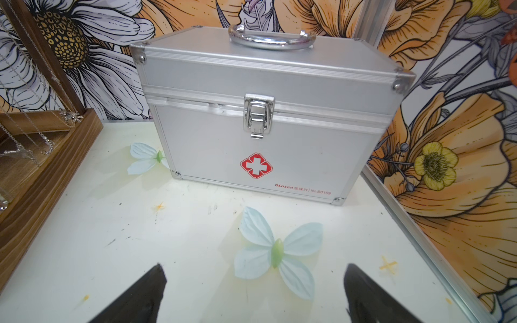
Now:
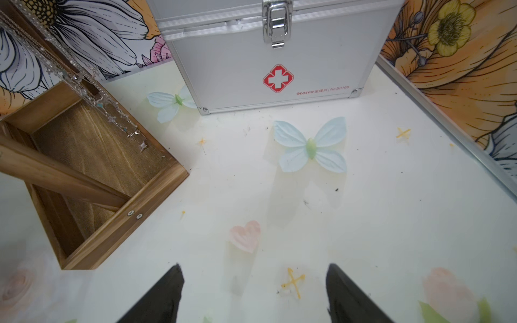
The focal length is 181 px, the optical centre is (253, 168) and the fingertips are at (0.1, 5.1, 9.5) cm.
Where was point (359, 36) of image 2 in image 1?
[340, 150]
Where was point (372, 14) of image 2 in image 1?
[353, 135]
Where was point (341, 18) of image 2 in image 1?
[322, 130]
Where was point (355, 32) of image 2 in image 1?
[335, 146]
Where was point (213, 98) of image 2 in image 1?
[188, 164]
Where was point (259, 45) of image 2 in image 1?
[239, 131]
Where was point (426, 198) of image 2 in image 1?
out of view
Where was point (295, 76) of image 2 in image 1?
[274, 168]
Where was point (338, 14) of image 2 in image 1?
[319, 125]
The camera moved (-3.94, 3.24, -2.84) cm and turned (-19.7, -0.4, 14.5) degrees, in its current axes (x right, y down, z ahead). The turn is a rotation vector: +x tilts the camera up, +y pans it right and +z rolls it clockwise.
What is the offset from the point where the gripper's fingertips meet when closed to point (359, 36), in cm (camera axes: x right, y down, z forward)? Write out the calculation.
Match in image 1: (340, 150)
Lens distortion: small
With the camera's turn undone = (340, 150) rotated by (19.7, 0.4, -14.5) degrees = (336, 57)
Shift in x = 336 − 359 = -23 px
Pixels from centre = 336 − 253 = 83 px
Depth = (focal length × move right − pixels from centre × move ahead) / shift = (181 × (-3.94) − 83 × (-2.84)) / (-23) = (-713.14 − (-235.72)) / (-23) = -477.42 / (-23) = 20.8 cm
Right of the camera ≈ 12.2 cm
Down from the camera ≈ -14.3 cm
From the fingertips = (right, down, depth) − fingertips = (12.2, -14.3, 20.8) − (0.1, 5.1, 9.5) = (12.1, -19.4, 11.3) cm
If I closed now, would that point be between the fingertips? no
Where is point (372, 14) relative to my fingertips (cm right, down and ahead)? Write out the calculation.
Match in image 1: (353, 135)
Lens distortion: small
With the camera's turn undone = (353, 135) rotated by (19.7, 0.4, -14.5) degrees = (349, 33)
Shift in x = 349 − 372 = -23 px
Pixels from centre = 349 − 253 = 96 px
Depth = (focal length × move right − pixels from centre × move ahead) / shift = (181 × (-3.94) − 96 × (-2.84)) / (-23) = (-713.14 − (-272.64)) / (-23) = -440.5 / (-23) = 19.2 cm
Right of the camera ≈ 12.7 cm
Down from the camera ≈ -15.3 cm
From the fingertips = (right, down, depth) − fingertips = (12.7, -15.3, 19.2) − (0.1, 5.1, 9.5) = (12.6, -20.4, 9.7) cm
If I closed now, would that point be between the fingertips? no
